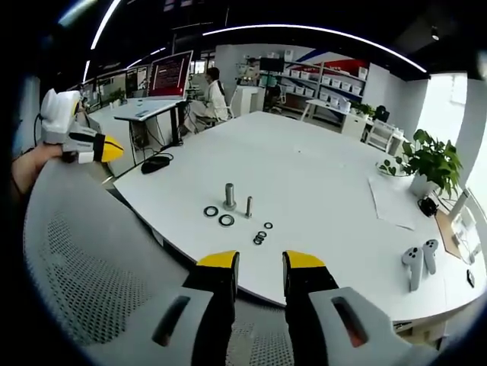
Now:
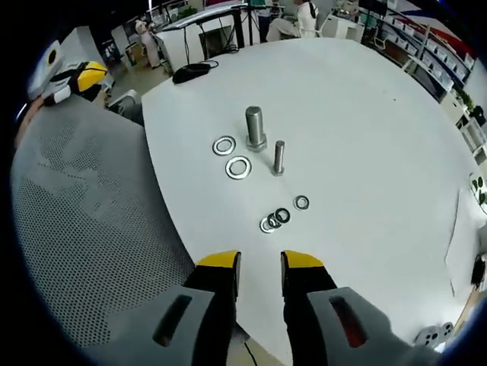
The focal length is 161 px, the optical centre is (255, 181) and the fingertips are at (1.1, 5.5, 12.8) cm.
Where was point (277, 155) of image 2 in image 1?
[248, 206]
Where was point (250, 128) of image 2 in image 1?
[227, 197]
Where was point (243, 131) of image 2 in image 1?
[218, 200]
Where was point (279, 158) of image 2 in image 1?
[249, 207]
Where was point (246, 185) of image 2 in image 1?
[234, 228]
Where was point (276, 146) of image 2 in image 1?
[248, 199]
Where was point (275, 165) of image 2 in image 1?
[247, 212]
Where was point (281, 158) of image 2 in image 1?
[250, 207]
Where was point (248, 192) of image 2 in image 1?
[237, 231]
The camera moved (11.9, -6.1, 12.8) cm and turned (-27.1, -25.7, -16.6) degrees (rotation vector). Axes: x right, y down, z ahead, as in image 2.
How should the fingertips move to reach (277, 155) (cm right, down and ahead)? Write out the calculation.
In image 1: (248, 206)
Lens distortion: small
Without the rotation = (248, 206) rotated by (27.1, 25.7, 16.6) degrees = (330, 135)
Disparity in x = 330 - 277 = 53 px
Pixels from centre = 330 - 255 = 75 px
Depth = (focal length × move right - pixels from centre × move ahead) / disparity = (161 × 11.9 - 75 × 12.8) / 53 = (1915.9 - 960) / 53 = 955.9 / 53 = 18.0 cm
Right of the camera = (x - centre x) × depth / focal length = (277 - 255) × 18.0 / 161 = 2.5 cm
Down from the camera = (y - centre y) × depth / focal length = (155 - 181) × 18.0 / 161 = -2.9 cm
Offset = (right, down, depth) - fingertips = (2.5, -2.9, 18.0) - (1.1, 5.5, 12.8) = (1.4, -8.4, 5.2) cm
Would closing now pinch that exact spot? no
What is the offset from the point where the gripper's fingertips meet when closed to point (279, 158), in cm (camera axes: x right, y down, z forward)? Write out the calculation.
In image 1: (249, 207)
Lens distortion: small
Without the rotation = (249, 207) rotated by (27.1, 25.7, 16.6) degrees = (331, 136)
Disparity in x = 331 - 279 = 52 px
Pixels from centre = 331 - 255 = 76 px
Depth = (focal length × move right - pixels from centre × move ahead) / disparity = (161 × 11.9 - 76 × 12.8) / 52 = (1915.9 - 972.8) / 52 = 943.1 / 52 = 18.1 cm
Right of the camera = (x - centre x) × depth / focal length = (279 - 255) × 18.1 / 161 = 2.7 cm
Down from the camera = (y - centre y) × depth / focal length = (158 - 181) × 18.1 / 161 = -2.6 cm
Offset = (right, down, depth) - fingertips = (2.7, -2.6, 18.1) - (1.1, 5.5, 12.8) = (1.6, -8.1, 5.3) cm
Would closing now pinch that exact spot? no
